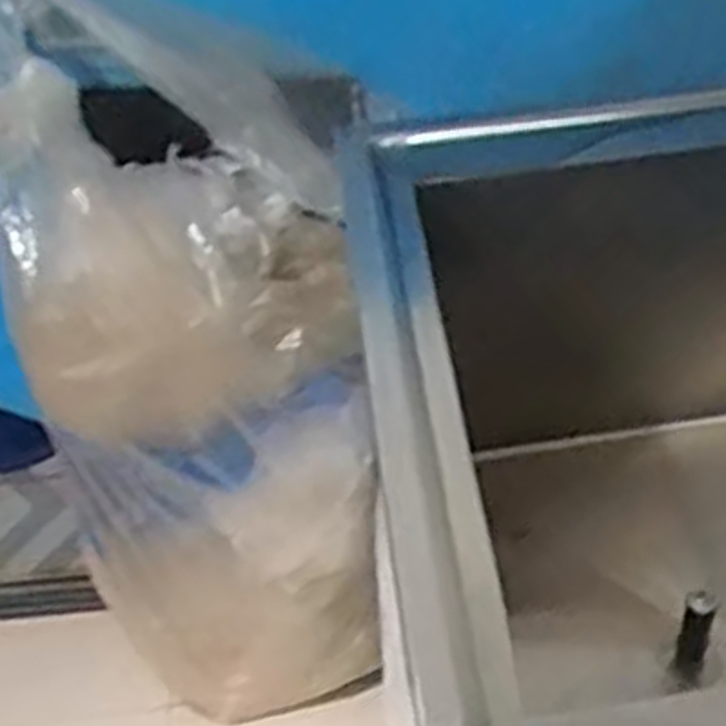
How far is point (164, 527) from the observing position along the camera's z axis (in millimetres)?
1238

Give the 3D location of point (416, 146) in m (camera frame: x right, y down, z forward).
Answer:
(0.044, -0.175, 0.945)

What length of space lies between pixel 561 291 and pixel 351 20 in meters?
0.392

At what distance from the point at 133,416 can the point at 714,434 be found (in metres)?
0.560

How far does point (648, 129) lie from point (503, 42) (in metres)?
0.357

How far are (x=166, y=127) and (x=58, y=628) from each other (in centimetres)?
82.4

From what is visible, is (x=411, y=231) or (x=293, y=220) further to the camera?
(x=293, y=220)

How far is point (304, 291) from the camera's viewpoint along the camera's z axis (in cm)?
104.9

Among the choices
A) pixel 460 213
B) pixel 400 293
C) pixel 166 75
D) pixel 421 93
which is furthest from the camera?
pixel 421 93

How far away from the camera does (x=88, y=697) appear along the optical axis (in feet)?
5.042

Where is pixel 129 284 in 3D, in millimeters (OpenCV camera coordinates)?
(-196, -66, 1009)

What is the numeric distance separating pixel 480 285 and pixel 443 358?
0.723ft

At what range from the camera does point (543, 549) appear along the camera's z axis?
1.071 metres

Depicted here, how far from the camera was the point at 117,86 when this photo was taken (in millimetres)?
1069

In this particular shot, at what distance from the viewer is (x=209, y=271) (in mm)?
996

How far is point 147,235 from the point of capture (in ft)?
3.285

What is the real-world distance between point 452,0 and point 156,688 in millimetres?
913

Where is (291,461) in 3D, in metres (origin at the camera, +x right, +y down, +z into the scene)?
(-0.069, 0.096, 1.132)

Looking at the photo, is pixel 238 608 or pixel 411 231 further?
pixel 238 608

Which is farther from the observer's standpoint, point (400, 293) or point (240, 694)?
point (240, 694)

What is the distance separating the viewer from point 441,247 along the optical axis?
943mm

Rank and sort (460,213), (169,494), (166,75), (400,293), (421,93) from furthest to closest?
(421,93) → (169,494) → (166,75) → (460,213) → (400,293)

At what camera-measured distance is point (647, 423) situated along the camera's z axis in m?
1.130
